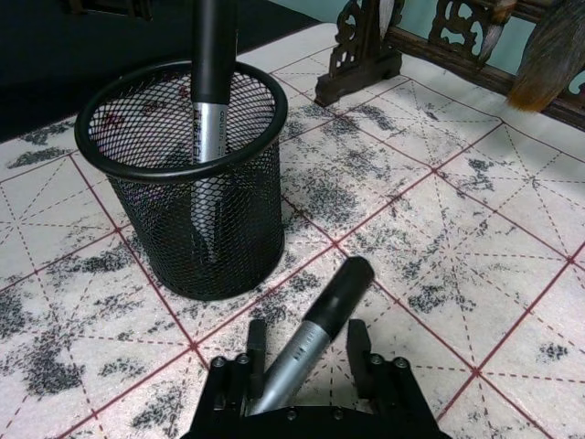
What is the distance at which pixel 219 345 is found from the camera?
18.2 centimetres

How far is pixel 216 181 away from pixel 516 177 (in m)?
0.23

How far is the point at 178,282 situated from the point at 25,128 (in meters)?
0.23

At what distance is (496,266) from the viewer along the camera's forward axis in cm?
20.9

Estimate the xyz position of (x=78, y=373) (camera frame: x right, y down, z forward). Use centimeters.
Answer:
(-10.2, 7.4, 17.2)

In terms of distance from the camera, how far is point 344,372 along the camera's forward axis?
0.17 meters

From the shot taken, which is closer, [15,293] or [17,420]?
[17,420]

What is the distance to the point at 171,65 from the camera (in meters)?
0.18

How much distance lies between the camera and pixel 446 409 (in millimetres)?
161

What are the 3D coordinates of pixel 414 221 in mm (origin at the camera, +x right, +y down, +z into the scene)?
(80, 1, 231)

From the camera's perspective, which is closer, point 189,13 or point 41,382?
point 41,382

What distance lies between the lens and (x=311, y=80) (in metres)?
0.35

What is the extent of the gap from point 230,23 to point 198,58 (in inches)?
0.75

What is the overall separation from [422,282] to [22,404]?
0.21 metres

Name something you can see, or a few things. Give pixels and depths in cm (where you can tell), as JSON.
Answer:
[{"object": "pen holder", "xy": [210, 248], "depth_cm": 16.4}, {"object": "calligraphy mat", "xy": [457, 229], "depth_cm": 22.7}, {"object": "water-based marker", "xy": [330, 305]}]

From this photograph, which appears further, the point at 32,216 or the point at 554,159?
the point at 554,159

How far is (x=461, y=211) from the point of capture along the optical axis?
9.31 inches

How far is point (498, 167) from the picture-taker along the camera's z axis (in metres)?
0.26
